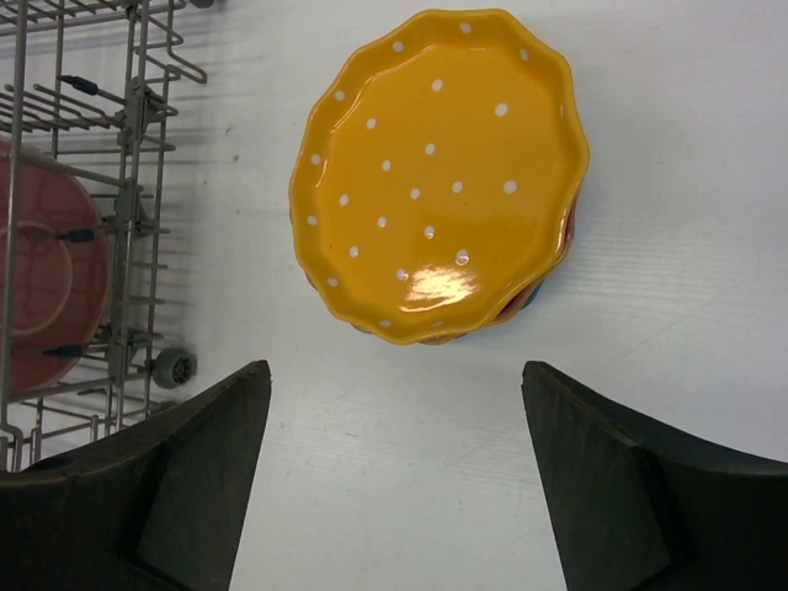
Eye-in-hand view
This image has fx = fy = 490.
Turning the camera which way, right or left, would succeed in moving the pink plate at pixel (62, 280) toward the centre of the frame? Left.
Which way does the pink plate at pixel (62, 280) travel if it's shoved outward, away from the photo's middle, left or right? Left.
